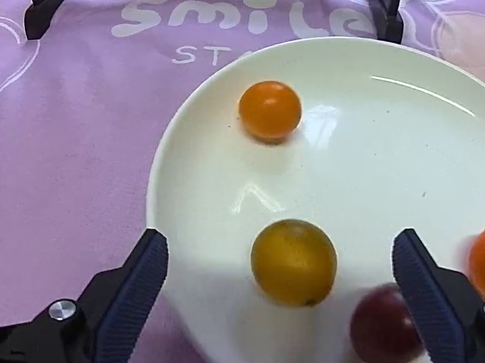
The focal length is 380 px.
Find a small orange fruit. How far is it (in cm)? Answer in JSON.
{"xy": [270, 110], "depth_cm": 20.9}
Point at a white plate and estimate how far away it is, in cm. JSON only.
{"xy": [406, 117], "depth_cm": 25.2}
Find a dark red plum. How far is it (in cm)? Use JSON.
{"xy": [384, 326], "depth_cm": 13.1}
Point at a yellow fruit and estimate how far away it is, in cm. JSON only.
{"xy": [294, 262], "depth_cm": 15.0}
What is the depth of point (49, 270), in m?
0.164
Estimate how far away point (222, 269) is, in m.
0.173
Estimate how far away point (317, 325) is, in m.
0.162
